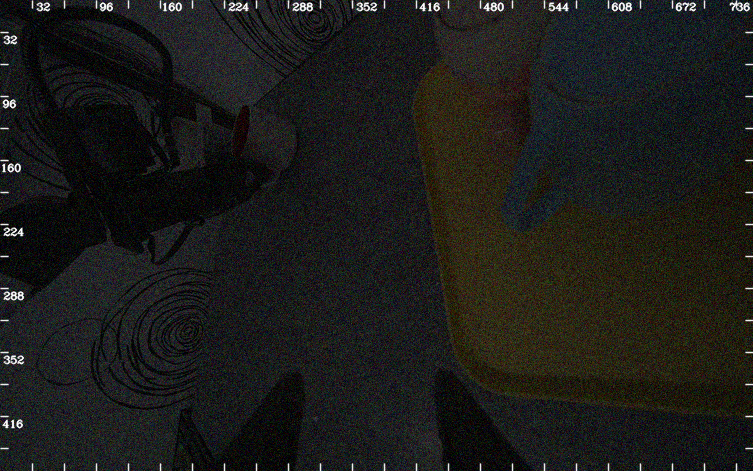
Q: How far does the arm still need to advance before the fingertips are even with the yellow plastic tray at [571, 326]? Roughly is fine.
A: Approx. 6 cm.
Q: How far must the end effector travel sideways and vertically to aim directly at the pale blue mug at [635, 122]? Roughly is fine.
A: 9 cm right and 8 cm up.
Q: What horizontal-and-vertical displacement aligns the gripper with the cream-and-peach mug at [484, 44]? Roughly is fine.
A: 6 cm right and 11 cm up.
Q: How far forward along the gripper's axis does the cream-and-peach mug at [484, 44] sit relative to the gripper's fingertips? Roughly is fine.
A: Approx. 10 cm.
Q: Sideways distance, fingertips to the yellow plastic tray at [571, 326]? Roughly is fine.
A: 13 cm right.
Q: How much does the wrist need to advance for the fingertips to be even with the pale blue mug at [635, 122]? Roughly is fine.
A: Approx. 3 cm.
